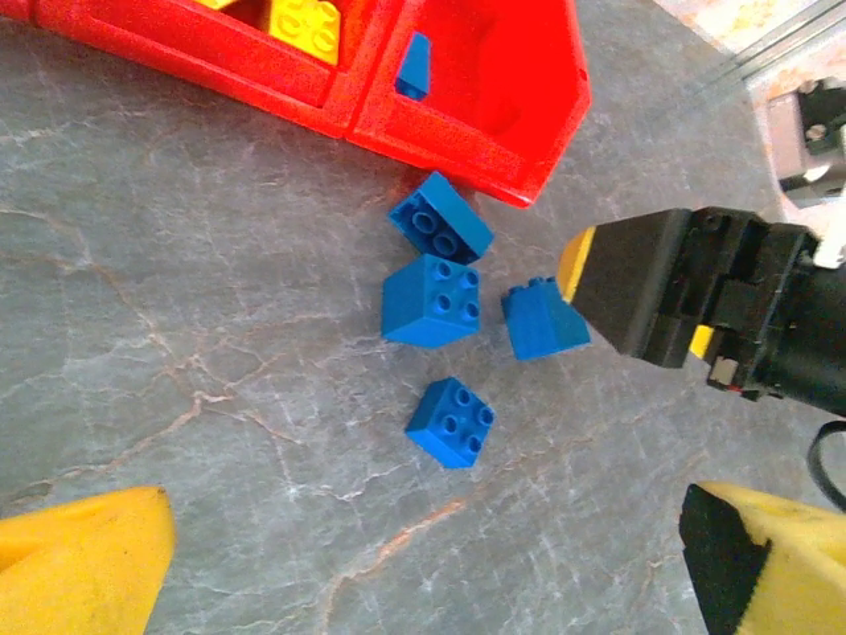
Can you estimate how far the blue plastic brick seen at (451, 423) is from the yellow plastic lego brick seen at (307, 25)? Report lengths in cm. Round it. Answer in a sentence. distance from the yellow plastic lego brick seen at (307, 25) to the blue plastic brick seen at (451, 423) is roughly 19 centimeters
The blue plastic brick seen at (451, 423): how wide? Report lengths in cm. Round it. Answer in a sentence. The blue plastic brick seen at (451, 423) has a width of 4 centimeters.
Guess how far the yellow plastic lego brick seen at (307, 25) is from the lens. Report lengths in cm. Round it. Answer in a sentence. The yellow plastic lego brick seen at (307, 25) appears at a camera distance of 23 centimeters.
